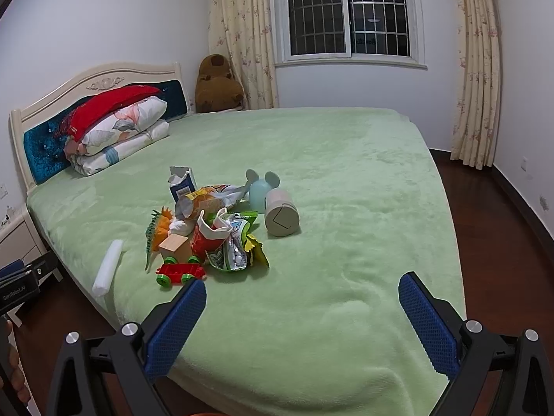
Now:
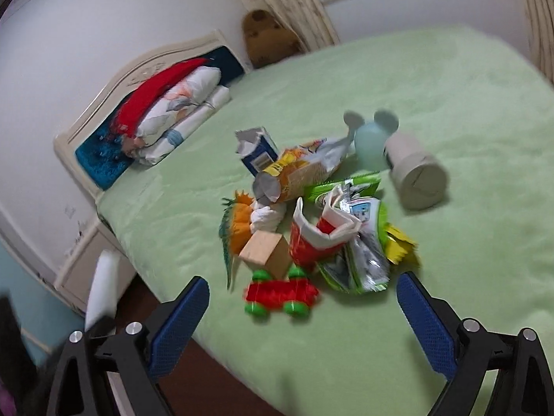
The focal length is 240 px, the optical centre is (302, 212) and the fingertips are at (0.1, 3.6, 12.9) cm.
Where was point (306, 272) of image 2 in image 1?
[200, 261]
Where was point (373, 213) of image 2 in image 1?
[242, 226]
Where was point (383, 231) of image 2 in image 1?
[244, 235]
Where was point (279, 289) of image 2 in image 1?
[180, 270]
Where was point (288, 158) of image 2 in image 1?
[201, 191]
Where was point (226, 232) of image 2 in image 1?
[151, 231]
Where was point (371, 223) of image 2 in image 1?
[239, 231]
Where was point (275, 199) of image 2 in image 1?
[188, 216]
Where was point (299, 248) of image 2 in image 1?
[197, 241]
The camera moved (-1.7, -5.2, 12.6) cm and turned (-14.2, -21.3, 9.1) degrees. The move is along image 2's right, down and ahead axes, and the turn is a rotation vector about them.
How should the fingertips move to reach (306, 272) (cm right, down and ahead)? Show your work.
In image 1: (200, 261)
Lens distortion: too large to triangulate
Estimated depth: about 19.3 cm
Right of the camera: about 0.3 cm
Down from the camera: about 5.0 cm
Offset = (right, down, depth) - fingertips = (0.3, 5.0, 19.3) - (0.1, 3.6, 12.9) = (0.2, 1.4, 6.4) cm
Between the fingers? no
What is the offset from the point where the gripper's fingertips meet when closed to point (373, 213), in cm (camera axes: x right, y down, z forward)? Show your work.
In image 1: (242, 226)
Lens distortion: small
Without the rotation = (242, 226) rotated by (14.2, 21.3, -9.1) degrees = (331, 168)
Parallax in y = 168 - 213 = -45 px
Pixels from centre = 168 - 212 = -44 px
Depth = (focal length * move down - pixels from centre * move ahead) / parallax = (240 * (-5.2) - (-44) * 12.6) / (-45) = (-1248 - (-554.4)) / (-45) = -693.6 / (-45) = 15.4 cm
Right of the camera = (x - centre x) * depth / focal length = (373 - 302) * 15.4 / 240 = 4.6 cm
Down from the camera = (y - centre y) * depth / focal length = (213 - 212) * 15.4 / 240 = 0.1 cm
Offset = (right, down, depth) - fingertips = (4.6, 0.1, 15.4) - (0.1, 3.6, 12.9) = (4.5, -3.5, 2.5) cm
Between the fingers? no
